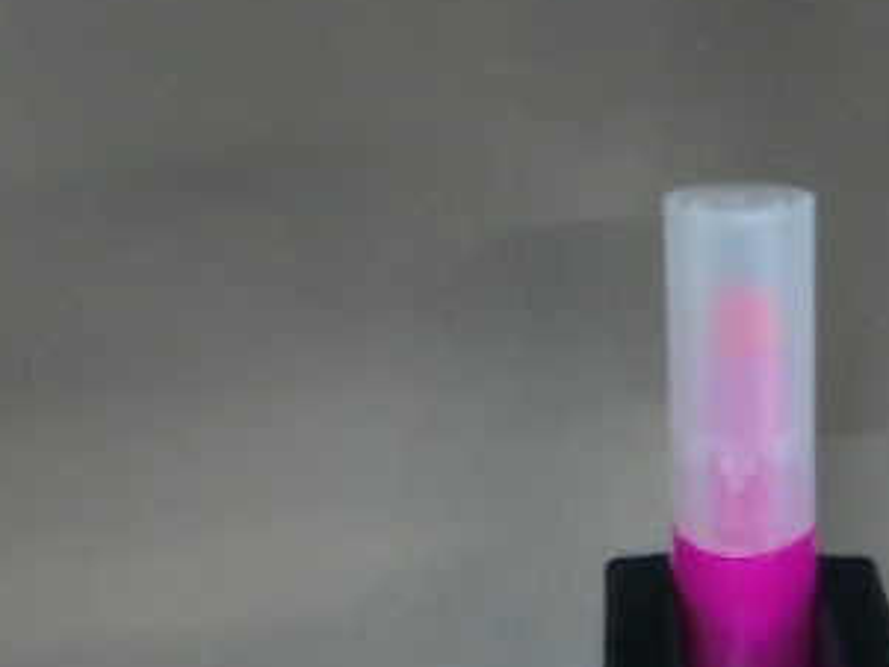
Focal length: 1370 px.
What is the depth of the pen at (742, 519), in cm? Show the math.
Actual span ≈ 1.5 cm
Opposite edges: (674, 519), (813, 519)
Span in pixels = 813 - 674 = 139 px
Depth = focal length · actual span / span in pixels = 1370 · 1.5 / 139 = 14.8 cm
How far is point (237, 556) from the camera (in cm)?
18.6
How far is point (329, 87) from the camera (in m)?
0.17
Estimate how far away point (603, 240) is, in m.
0.17
